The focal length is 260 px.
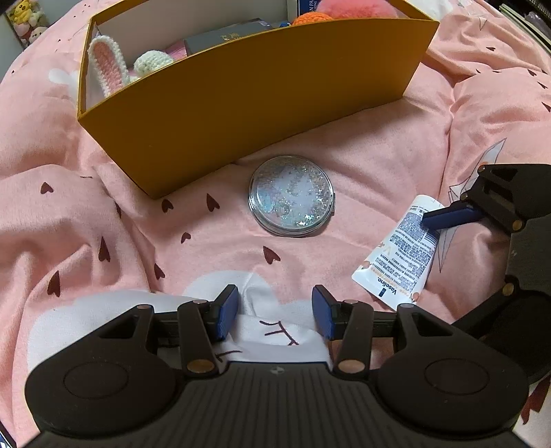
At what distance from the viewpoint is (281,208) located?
20.7cm

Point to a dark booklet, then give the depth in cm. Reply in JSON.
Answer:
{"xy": [227, 34], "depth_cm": 17.5}

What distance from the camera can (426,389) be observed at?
0.147ft

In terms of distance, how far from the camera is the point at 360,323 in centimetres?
8.4

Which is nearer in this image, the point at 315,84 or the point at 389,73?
the point at 315,84

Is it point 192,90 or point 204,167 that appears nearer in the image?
point 192,90

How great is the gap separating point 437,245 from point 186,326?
0.644ft

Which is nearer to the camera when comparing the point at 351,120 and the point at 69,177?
the point at 69,177

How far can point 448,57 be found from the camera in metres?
0.237

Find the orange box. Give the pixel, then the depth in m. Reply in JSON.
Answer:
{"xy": [248, 103], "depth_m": 0.166}

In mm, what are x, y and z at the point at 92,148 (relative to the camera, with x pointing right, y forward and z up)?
(-189, 204, 83)

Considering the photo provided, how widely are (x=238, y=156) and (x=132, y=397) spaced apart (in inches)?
8.11

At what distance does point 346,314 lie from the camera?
105mm

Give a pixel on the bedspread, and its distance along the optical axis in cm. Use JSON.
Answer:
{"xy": [69, 241], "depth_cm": 11.6}

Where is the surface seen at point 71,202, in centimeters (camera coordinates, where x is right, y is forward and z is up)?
(-12.5, 11.9, 1.7)

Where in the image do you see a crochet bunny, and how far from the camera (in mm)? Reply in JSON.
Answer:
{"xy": [110, 65], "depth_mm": 128}

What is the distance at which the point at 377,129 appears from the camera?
0.230 metres

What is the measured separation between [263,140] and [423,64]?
0.866ft

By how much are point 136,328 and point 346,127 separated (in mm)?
239

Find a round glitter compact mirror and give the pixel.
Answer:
(292,195)

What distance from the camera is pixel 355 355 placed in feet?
0.214

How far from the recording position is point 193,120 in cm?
15.5
